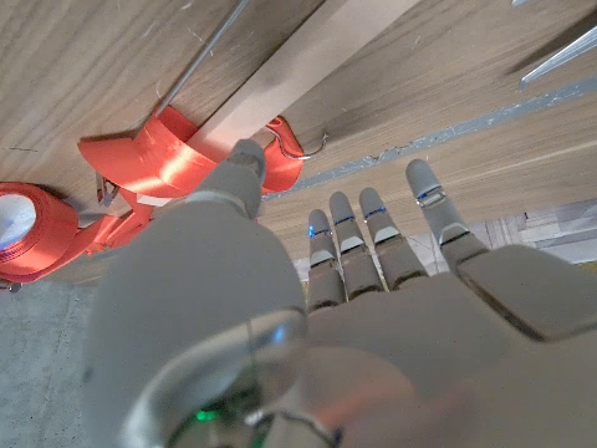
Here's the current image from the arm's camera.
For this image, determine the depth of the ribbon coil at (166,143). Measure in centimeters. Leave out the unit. 22.5
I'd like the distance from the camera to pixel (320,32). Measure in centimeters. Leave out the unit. 17.0
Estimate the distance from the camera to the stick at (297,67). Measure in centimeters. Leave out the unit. 19.1
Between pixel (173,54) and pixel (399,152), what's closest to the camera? pixel (173,54)
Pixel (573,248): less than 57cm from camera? yes
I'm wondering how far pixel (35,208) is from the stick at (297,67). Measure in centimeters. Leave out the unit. 31.8
